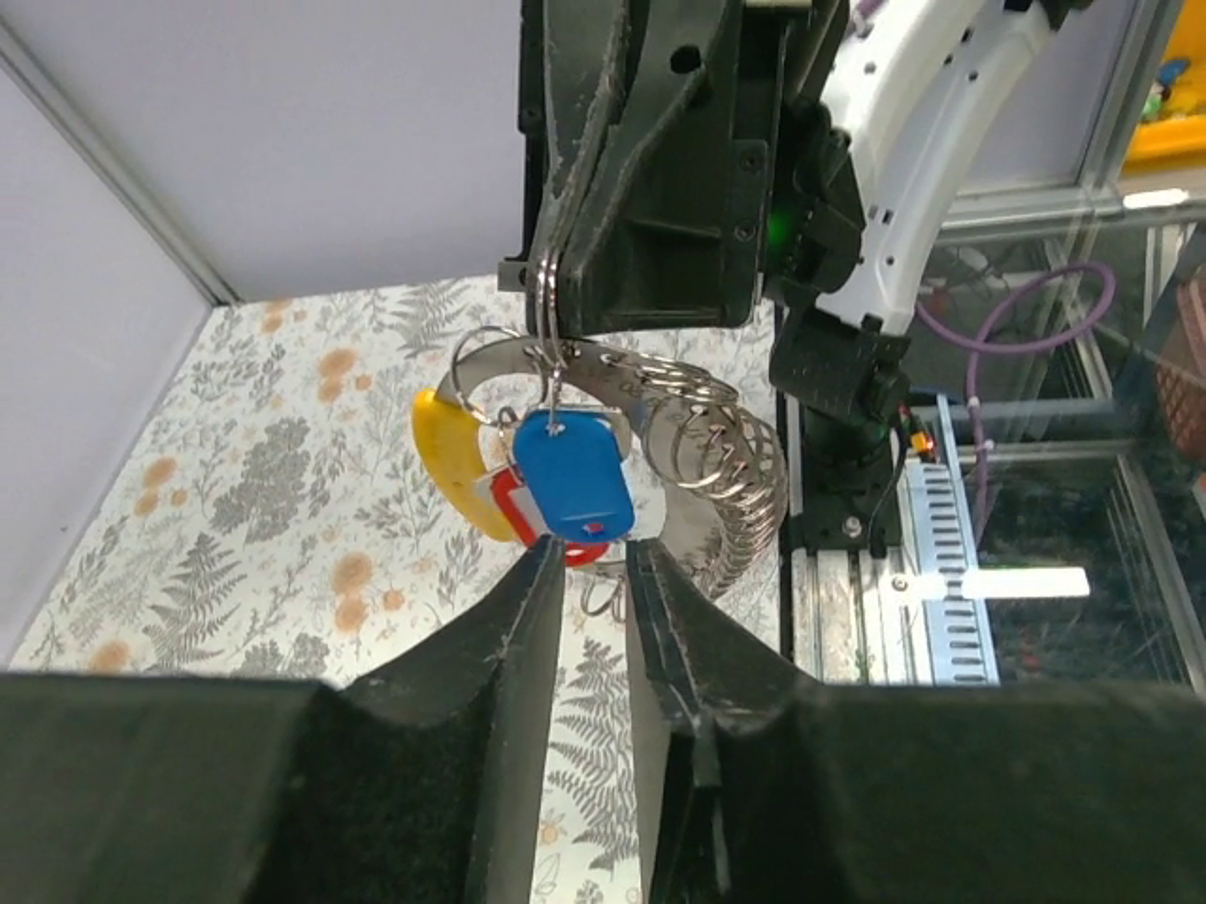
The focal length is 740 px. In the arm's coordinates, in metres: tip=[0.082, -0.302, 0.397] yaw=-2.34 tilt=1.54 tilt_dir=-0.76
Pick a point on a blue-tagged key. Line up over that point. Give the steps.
Blue-tagged key: pixel (571, 471)
Going straight down, the gripper lands at: (588, 553)
Error right in the picture ≈ -0.001 m
Error up in the picture ≈ 0.011 m
Picture right, in the arm's axes = (cos(yaw), sin(yaw)) = (cos(-2.34), sin(-2.34)) = (-0.696, -0.718)
Picture up, in the arm's axes = (-sin(yaw), cos(yaw)) = (0.718, -0.696)
Move = error right × picture right + error up × picture up = -0.001 × (-0.696, -0.718) + 0.011 × (0.718, -0.696) = (0.009, -0.007) m
Target = tip + move = (0.082, -0.302) + (0.009, -0.007) = (0.091, -0.309) m
Distance to move = √(0.009² + (-0.007)²) = 0.011 m
Lined up already (within 0.02 m)? 0.011 < 0.02, so yes
